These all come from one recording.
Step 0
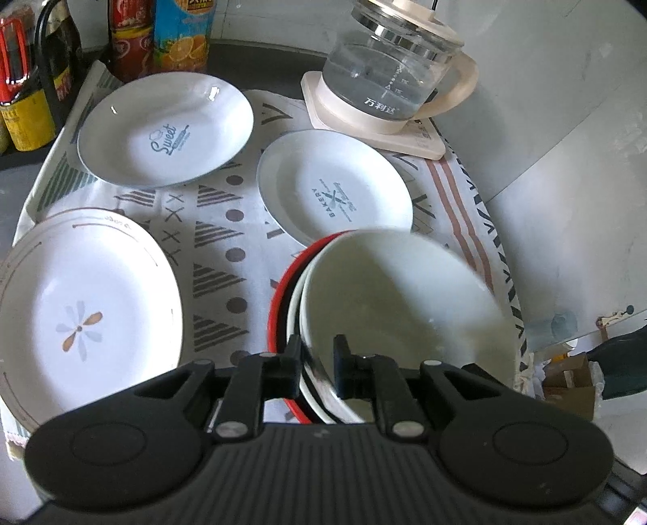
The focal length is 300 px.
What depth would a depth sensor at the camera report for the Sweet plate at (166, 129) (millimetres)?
About 296 mm
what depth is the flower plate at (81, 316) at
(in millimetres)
About 192 mm
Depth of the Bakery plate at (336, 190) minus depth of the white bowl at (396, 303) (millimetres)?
About 115 mm
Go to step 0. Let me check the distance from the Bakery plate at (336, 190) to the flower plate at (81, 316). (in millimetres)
About 288 mm
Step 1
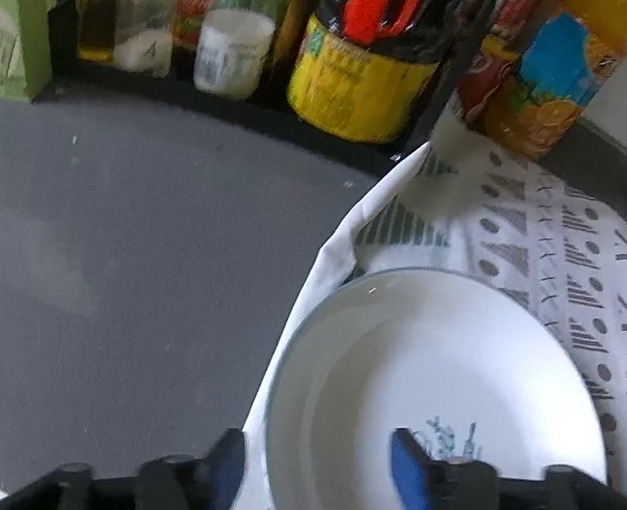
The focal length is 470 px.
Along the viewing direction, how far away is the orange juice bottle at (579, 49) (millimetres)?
About 337 mm
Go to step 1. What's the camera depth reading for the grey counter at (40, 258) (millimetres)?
About 255 mm
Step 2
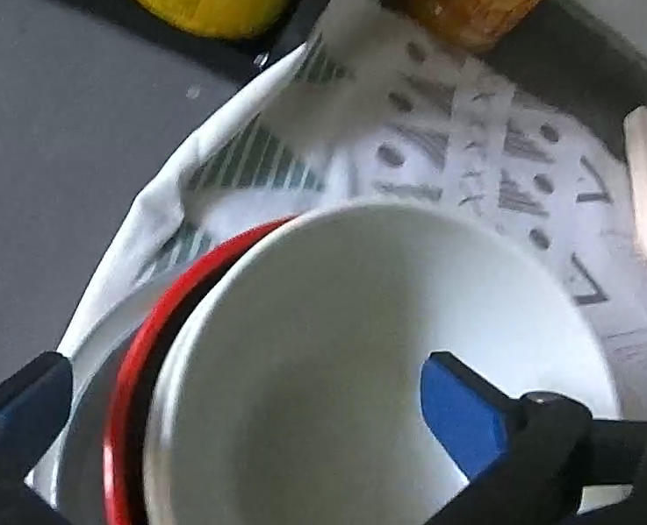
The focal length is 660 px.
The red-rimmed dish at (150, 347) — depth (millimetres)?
About 168 mm
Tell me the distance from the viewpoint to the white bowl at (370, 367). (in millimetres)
About 234 mm
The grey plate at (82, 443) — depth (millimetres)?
About 201 mm
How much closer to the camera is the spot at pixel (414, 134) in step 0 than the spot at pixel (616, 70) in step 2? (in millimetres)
96 mm
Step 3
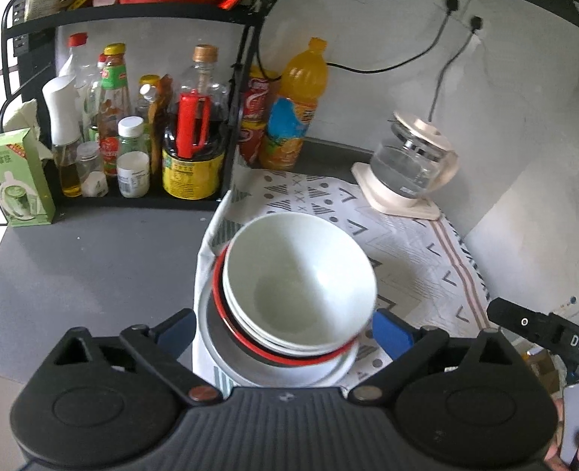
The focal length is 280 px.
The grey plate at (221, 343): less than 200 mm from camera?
No
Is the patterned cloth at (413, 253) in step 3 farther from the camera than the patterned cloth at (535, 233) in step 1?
Yes
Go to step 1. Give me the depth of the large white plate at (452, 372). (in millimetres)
About 267 mm
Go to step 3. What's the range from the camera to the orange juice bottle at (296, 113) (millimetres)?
About 469 mm
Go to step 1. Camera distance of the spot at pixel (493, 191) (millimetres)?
About 397 mm
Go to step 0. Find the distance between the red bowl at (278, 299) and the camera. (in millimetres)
About 181 mm
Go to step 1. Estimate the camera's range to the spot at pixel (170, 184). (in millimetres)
About 310 mm
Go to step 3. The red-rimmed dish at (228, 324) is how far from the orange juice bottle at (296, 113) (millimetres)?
About 383 mm
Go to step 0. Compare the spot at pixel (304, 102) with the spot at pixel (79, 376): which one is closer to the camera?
The spot at pixel (79, 376)
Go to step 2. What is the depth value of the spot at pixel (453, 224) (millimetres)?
About 204 mm
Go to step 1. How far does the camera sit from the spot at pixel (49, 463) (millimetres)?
About 193 mm
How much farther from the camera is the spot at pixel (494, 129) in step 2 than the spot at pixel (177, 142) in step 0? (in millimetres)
142 mm
